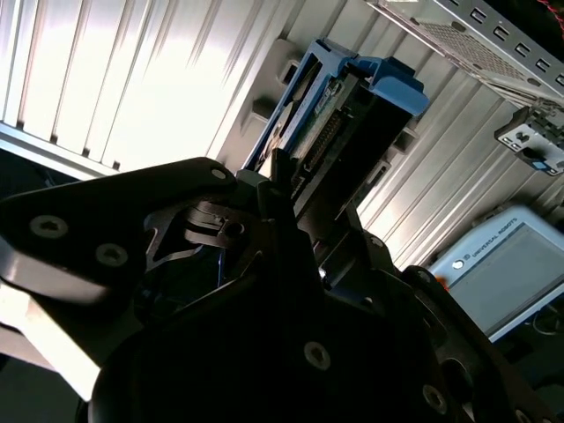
(1) what is distance of the spot at pixel (448, 265) to the camera
A rough figure will do. Tell me briefly.
Solution: About 53 centimetres.
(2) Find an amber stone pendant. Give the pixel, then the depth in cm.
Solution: I don't see any amber stone pendant in this image.
(3) Please tell me whether the spot at pixel (343, 234) or the spot at pixel (483, 122) is farther from the camera. Answer in a sentence.
Solution: That's the spot at pixel (483, 122).
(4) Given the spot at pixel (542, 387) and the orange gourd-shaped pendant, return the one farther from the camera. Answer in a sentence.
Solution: I don't see an orange gourd-shaped pendant.
(5) Work out how far the teach pendant is from the camera's viewpoint. A rough figure will do. Answer in a sentence.
Solution: That's 54 centimetres.
(6) Find the disk. Give the pixel, then the depth in cm.
Solution: (348, 122), 12 centimetres
